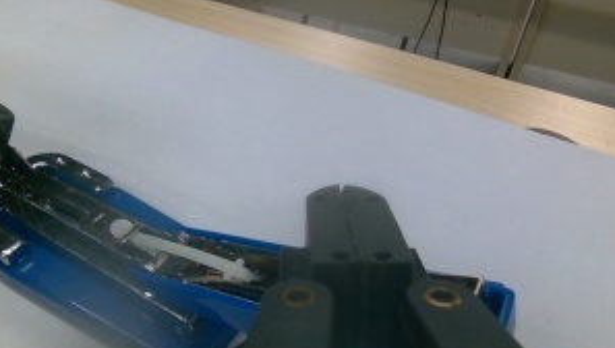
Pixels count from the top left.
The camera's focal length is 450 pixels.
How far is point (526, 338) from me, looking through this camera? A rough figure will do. 6 inches
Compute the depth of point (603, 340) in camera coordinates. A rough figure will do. 6 inches
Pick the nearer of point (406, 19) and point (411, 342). point (411, 342)
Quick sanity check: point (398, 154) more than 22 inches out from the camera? no
